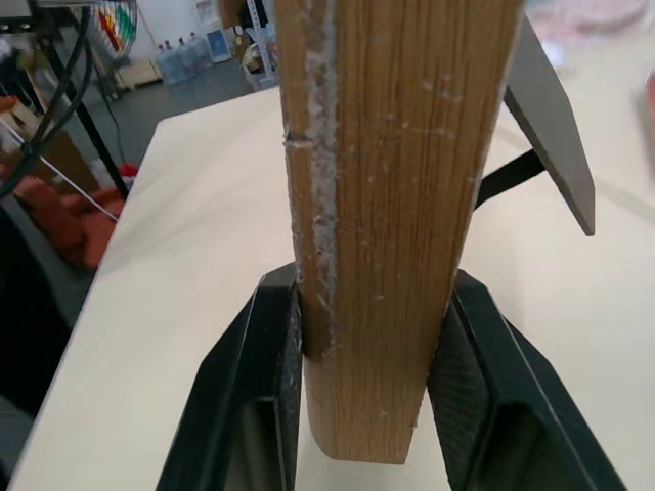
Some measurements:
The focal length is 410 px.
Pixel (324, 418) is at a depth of 10 cm.
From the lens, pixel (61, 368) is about 26 cm away.
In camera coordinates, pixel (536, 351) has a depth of 6 cm.
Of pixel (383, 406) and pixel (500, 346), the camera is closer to pixel (500, 346).
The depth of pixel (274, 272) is 8 cm.
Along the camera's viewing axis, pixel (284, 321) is 7 cm out.
